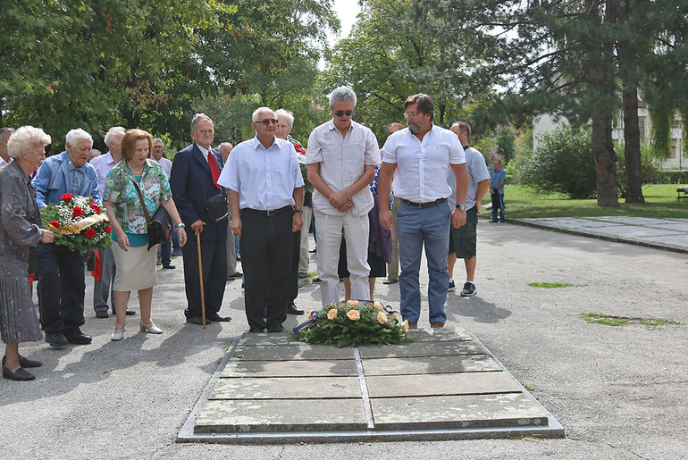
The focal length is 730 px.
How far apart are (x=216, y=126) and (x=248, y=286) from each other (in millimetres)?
40278

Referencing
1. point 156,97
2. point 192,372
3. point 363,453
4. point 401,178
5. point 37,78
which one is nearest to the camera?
point 363,453

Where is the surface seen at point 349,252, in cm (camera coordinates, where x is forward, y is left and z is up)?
(696, -6, -21)

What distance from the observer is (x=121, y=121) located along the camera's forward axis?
21.0 meters

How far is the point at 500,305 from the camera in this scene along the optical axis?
330 inches

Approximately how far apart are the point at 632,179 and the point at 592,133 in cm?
301

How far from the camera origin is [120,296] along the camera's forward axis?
23.3ft

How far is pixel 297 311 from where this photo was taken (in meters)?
8.08

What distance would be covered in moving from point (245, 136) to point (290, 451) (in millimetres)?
44367

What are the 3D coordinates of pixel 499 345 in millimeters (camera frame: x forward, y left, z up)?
(6336, -1350, -1004)

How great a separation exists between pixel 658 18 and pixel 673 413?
22315mm

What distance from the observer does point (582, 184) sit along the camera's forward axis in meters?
37.5

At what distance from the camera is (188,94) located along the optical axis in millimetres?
25844

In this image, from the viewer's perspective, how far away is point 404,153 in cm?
662

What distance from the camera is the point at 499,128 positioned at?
27.0 m

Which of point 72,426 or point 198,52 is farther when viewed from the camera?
point 198,52

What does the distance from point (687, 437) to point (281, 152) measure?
4.16 m

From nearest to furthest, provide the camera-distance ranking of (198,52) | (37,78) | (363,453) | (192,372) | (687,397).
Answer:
(363,453), (687,397), (192,372), (37,78), (198,52)

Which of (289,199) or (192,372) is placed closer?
(192,372)

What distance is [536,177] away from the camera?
129ft

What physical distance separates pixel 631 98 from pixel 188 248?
25292 millimetres

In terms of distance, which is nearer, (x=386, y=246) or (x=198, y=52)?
(x=386, y=246)

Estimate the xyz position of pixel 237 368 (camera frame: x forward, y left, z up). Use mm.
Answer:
(5352, 785, -1019)
